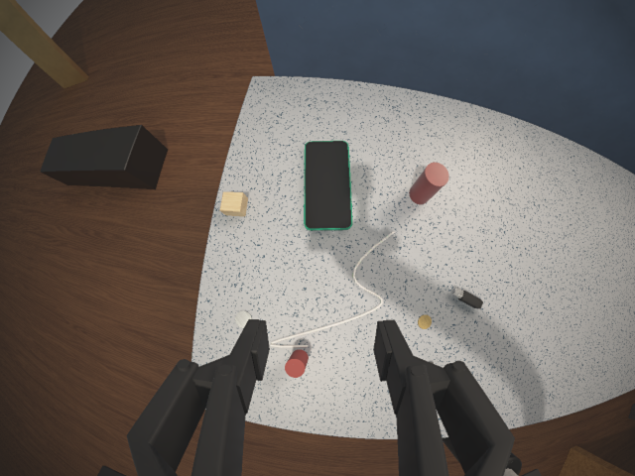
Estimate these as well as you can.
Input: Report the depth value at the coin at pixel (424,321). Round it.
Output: 36 centimeters
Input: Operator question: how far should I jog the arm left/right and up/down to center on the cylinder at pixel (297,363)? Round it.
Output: Left 3 centimeters and down 17 centimeters
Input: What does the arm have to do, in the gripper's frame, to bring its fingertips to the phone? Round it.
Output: Right 1 centimeter, up 2 centimeters and forward 31 centimeters
